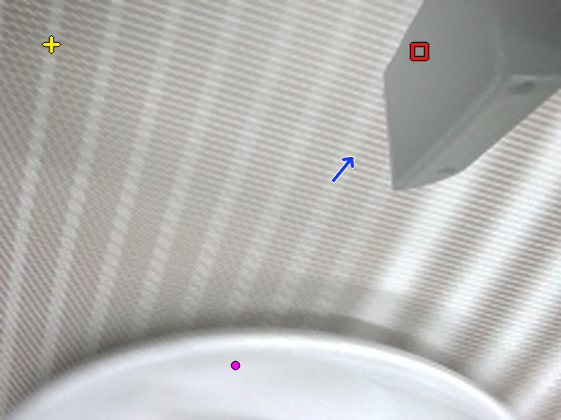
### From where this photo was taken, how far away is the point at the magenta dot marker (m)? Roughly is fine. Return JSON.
{"value_m": 0.17}

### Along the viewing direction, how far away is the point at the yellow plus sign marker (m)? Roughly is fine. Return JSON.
{"value_m": 0.12}

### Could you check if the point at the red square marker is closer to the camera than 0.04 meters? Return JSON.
{"value": false}

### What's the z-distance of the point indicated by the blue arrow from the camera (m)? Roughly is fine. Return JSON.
{"value_m": 0.14}

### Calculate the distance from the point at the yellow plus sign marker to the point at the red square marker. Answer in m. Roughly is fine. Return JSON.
{"value_m": 0.08}

